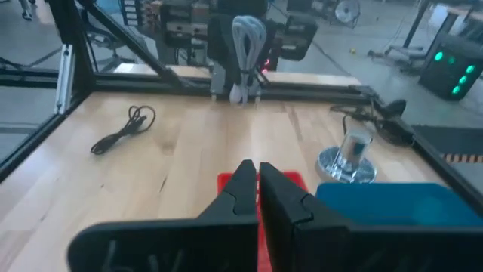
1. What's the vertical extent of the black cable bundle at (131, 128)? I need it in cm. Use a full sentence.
The black cable bundle at (131, 128) stands 3.9 centimetres high.
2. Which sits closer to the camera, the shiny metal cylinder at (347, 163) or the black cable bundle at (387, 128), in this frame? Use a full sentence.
Weighing the shiny metal cylinder at (347, 163) against the black cable bundle at (387, 128) for camera distance, the nearer is the shiny metal cylinder.
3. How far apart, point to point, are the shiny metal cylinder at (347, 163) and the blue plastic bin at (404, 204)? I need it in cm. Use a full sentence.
A string stretched from the shiny metal cylinder at (347, 163) to the blue plastic bin at (404, 204) would measure 9.6 centimetres.
